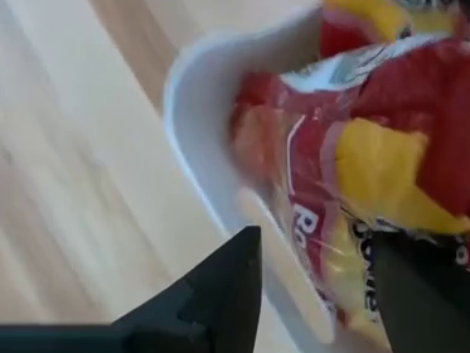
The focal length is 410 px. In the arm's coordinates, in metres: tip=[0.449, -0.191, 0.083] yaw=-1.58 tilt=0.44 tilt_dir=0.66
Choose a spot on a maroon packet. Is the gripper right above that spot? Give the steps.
Maroon packet: pixel (413, 198)
Going straight down, the gripper lands at: (318, 244)
Error right in the image: about 0.024 m
Error up in the image: about 0.015 m
Image right, in the arm's axes = (cos(yaw), sin(yaw)) = (cos(-1.58), sin(-1.58)) = (-0.009, -1.000)
Image up, in the arm's axes = (-sin(yaw), cos(yaw)) = (1.000, -0.009)
Move = error right * image right + error up * image up = 0.024 * (-0.009, -1.000) + 0.015 * (1.000, -0.009) = (0.015, -0.024) m
New position = tip + move = (0.449, -0.191) + (0.015, -0.024) = (0.464, -0.215) m
Length of the move = sqrt(0.015^2 + (-0.024)^2) = 0.028 m
Lined up (within 0.02 m)? 0.028 >= 0.02, so no
